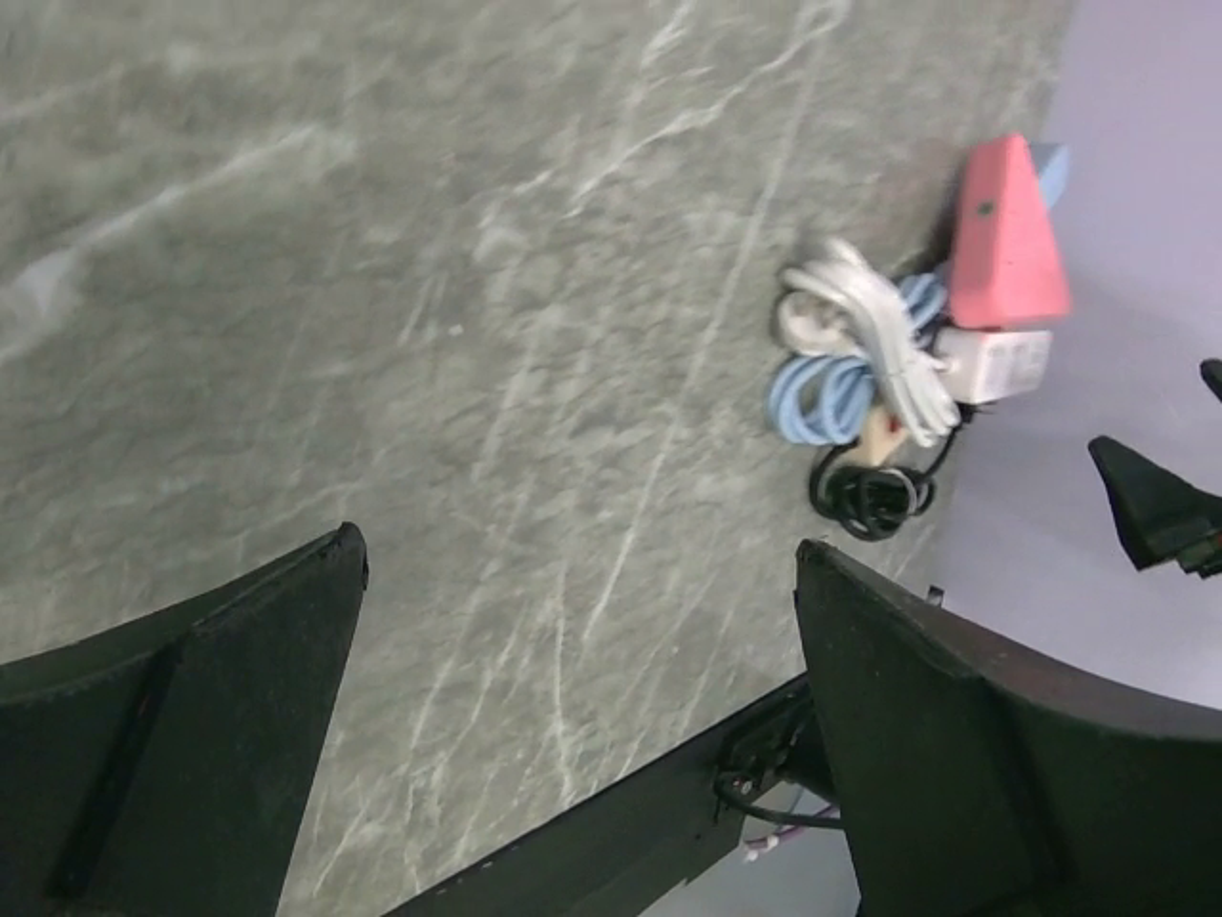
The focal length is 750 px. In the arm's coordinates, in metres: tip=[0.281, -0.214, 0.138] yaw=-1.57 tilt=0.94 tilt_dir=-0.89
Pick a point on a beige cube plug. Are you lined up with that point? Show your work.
Beige cube plug: at (884, 434)
Spot straight below the gripper: (287, 419)
Offset right in the picture: about 0.375 m
Offset up in the picture: about -0.081 m
Picture right, in the arm's axes = (cos(yaw), sin(yaw)) = (cos(-1.57), sin(-1.57)) = (0.001, -1.000)
Picture up, in the arm's axes = (-sin(yaw), cos(yaw)) = (1.000, 0.001)
Move = offset right * picture right + offset up * picture up = 0.375 * (0.001, -1.000) + (-0.081) * (1.000, 0.001) = (-0.081, -0.375) m
Target = tip + move = (0.281, -0.214) + (-0.081, -0.375) = (0.200, -0.589) m
Length of the move = sqrt((-0.081)^2 + (-0.375)^2) = 0.384 m
Lined up (within 0.02 m)? 0.384 >= 0.02, so no
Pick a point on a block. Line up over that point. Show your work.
Block: at (1007, 276)
Spot straight below the gripper: (287, 419)
Offset right in the picture: about 0.438 m
Offset up in the picture: about 0.021 m
Picture right, in the arm's axes = (cos(yaw), sin(yaw)) = (cos(-1.57), sin(-1.57)) = (0.001, -1.000)
Picture up, in the arm's axes = (-sin(yaw), cos(yaw)) = (1.000, 0.001)
Move = offset right * picture right + offset up * picture up = 0.438 * (0.001, -1.000) + 0.021 * (1.000, 0.001) = (0.021, -0.438) m
Target = tip + move = (0.281, -0.214) + (0.021, -0.438) = (0.302, -0.652) m
Length of the move = sqrt(0.021^2 + (-0.438)^2) = 0.439 m
Lined up before the move (within 0.02 m)? 0.439 >= 0.02, so no
